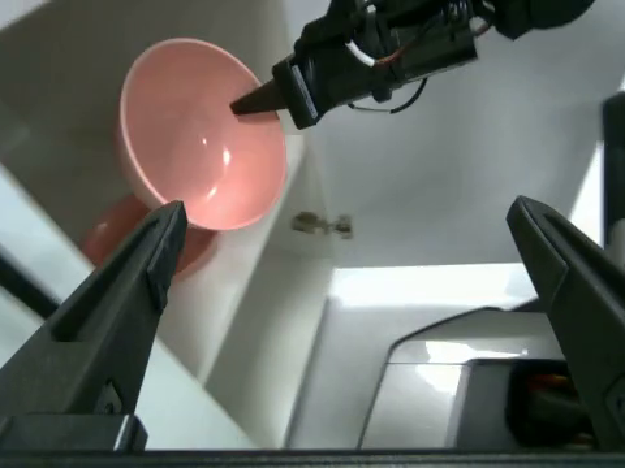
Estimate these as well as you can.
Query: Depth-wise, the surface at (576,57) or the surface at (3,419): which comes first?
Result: The surface at (3,419), it seems.
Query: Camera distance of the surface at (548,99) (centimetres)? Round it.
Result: It's about 51 cm away.
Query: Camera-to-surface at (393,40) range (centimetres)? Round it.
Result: Around 32 cm.
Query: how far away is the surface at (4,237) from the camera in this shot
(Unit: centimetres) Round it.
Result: Somewhere near 19 cm.
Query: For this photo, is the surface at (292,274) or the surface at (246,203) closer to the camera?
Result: The surface at (246,203).
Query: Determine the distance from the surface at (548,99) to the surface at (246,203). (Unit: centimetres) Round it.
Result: It's about 39 cm.
